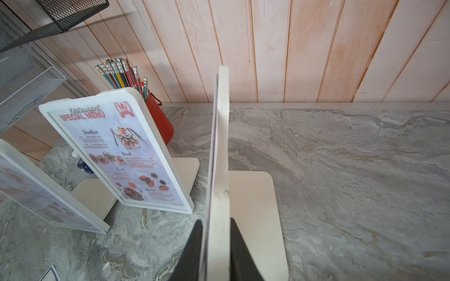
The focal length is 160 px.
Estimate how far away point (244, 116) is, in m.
0.39
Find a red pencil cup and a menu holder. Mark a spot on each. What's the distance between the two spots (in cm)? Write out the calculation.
Red pencil cup: at (164, 126), depth ≈ 38.8 cm
Menu holder: at (105, 124), depth ≈ 19.6 cm
Offset in the image plane ≈ 1.7 cm
Depth offset = 38.8 - 19.6 = 19.2 cm
Total distance = √(offset in the image plane² + depth offset²) = √(1.7² + 19.2²) = 19.3 cm
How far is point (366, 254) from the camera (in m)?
0.20
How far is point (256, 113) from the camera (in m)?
0.38
